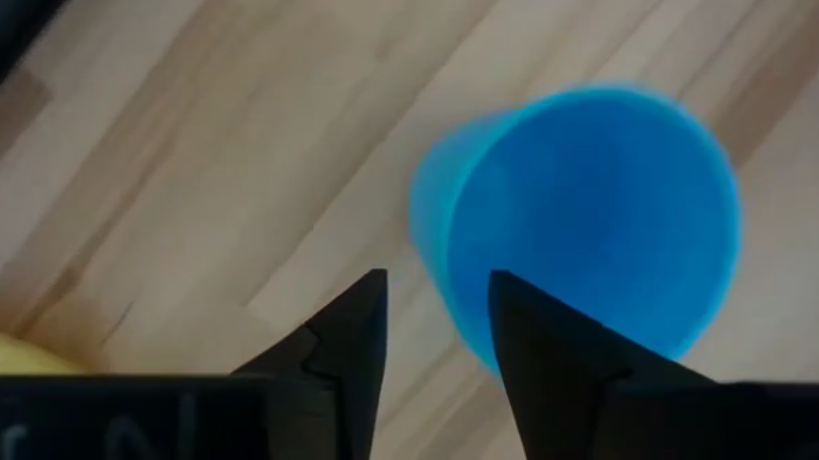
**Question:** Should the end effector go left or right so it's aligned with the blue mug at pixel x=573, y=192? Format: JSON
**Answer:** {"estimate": "right"}

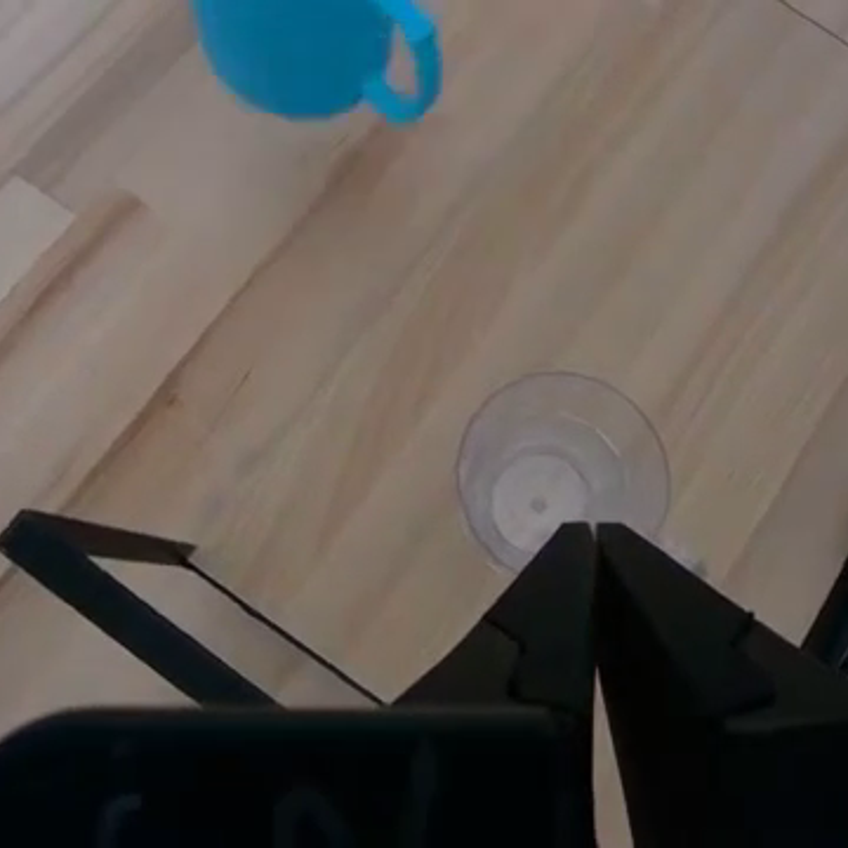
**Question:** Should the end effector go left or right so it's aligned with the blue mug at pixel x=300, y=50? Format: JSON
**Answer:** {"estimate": "left"}

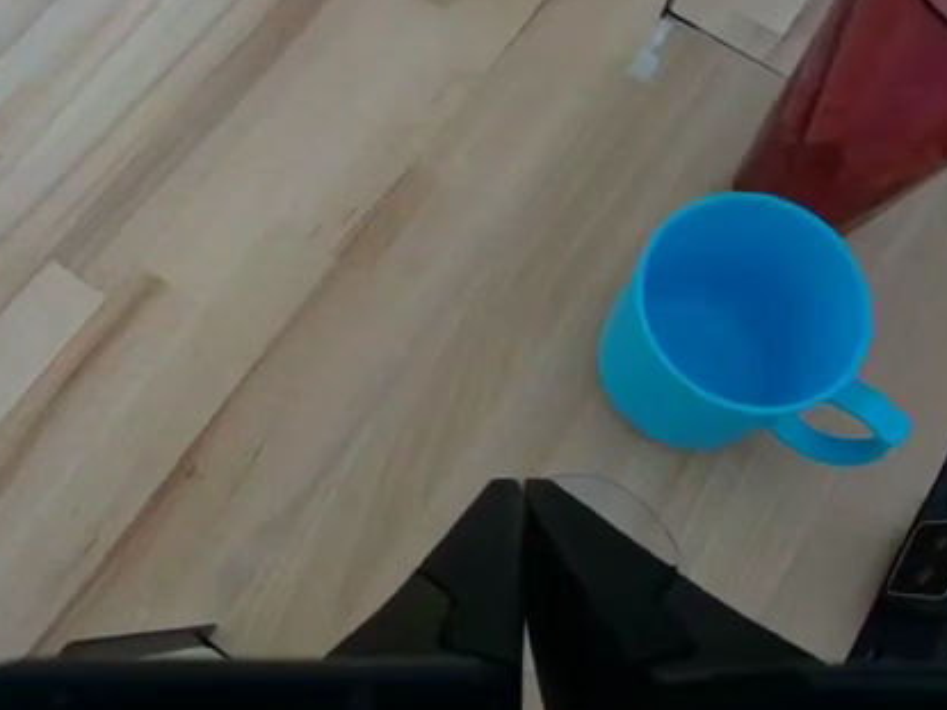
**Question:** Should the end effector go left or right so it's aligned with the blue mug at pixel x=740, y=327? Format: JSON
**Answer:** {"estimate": "right"}

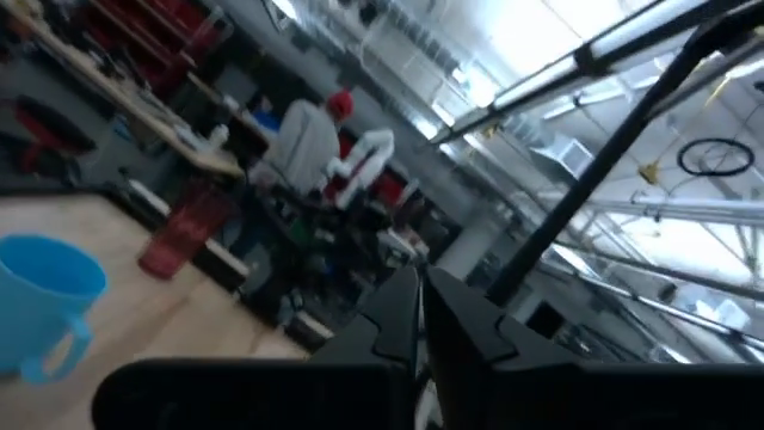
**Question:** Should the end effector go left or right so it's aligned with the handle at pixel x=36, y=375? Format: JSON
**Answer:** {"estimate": "left"}

